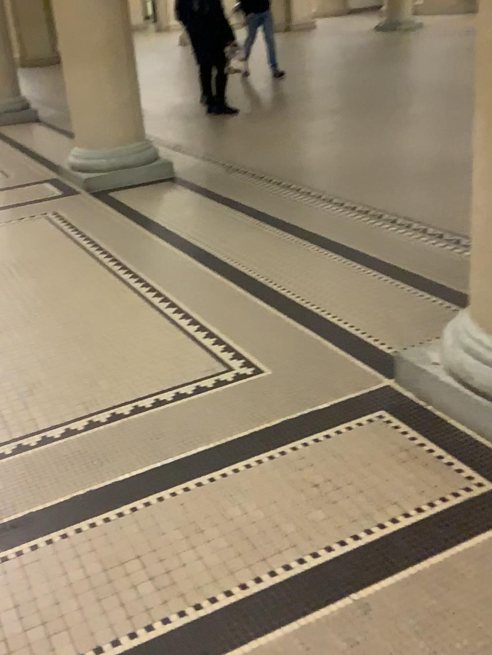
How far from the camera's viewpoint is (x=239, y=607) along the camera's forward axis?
1.80 m

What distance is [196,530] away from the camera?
205cm

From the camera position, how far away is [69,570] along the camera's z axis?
76.7 inches

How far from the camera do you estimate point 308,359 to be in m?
2.89

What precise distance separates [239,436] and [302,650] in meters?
0.86

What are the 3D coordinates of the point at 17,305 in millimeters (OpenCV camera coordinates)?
(-1087, -104, 3631)

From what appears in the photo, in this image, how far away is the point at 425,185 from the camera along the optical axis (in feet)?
15.9

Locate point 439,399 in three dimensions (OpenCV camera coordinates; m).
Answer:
(0.61, 0.23, 2.47)

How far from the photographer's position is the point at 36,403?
275 cm

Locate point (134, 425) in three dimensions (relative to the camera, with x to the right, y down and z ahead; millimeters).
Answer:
(-371, 325, 2573)

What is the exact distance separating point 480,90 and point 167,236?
2.59 m

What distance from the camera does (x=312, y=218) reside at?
177 inches

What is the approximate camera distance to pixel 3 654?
1.72 meters

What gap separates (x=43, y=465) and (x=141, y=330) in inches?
38.4

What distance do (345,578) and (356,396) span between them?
2.76 ft

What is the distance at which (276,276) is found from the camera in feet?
12.1

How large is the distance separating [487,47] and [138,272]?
229 centimetres

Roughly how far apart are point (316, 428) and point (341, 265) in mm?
1458
